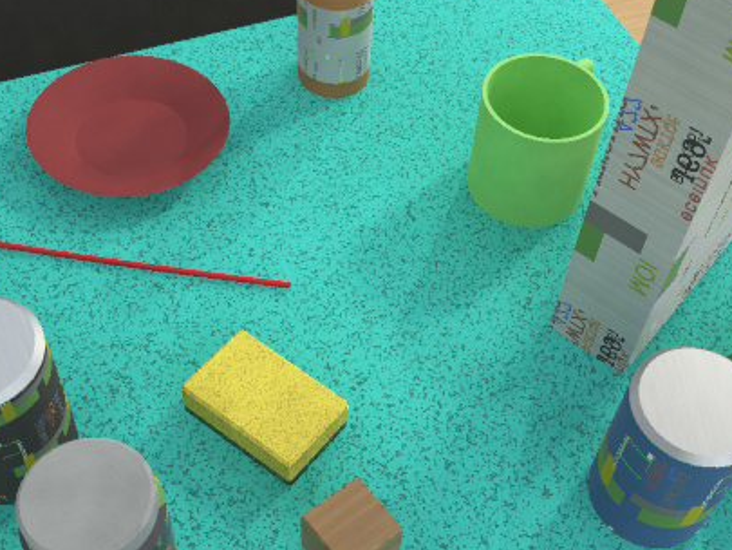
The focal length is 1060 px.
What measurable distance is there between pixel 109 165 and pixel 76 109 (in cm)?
5.9

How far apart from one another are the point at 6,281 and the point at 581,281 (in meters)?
0.374

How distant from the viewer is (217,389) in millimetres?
634

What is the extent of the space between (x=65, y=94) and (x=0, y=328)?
29.3 centimetres

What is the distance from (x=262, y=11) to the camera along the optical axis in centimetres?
126.5

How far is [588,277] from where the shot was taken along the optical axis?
64.9 cm

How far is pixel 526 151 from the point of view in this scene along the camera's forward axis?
70.3 centimetres

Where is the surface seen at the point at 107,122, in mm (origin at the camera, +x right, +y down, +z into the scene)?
(-190, -112, 798)

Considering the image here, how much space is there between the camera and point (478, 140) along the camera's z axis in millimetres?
739

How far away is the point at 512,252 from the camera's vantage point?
29.35 inches

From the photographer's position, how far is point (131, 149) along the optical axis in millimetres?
782

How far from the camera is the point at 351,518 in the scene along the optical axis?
0.574 m

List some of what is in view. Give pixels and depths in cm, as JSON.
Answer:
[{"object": "bottle", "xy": [335, 6], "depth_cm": 76.3}, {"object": "cube", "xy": [351, 536], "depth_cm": 56.7}, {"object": "plate", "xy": [127, 125], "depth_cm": 79.7}]

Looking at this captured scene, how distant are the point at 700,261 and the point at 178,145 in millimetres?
379

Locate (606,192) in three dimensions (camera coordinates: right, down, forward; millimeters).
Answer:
(135, -46, 594)
